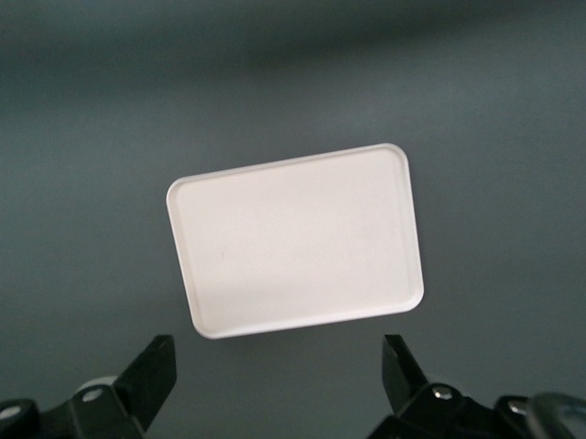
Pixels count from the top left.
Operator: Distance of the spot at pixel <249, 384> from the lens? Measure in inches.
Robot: 23.5 inches
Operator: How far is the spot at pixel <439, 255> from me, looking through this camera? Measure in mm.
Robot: 554 millimeters
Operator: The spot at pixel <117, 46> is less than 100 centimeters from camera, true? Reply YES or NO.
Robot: YES
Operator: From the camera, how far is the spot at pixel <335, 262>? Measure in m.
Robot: 0.560 meters
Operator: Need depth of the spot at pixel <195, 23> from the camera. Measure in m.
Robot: 0.514 meters
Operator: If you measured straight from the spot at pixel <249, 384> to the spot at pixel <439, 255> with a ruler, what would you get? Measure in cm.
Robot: 38.0 centimeters
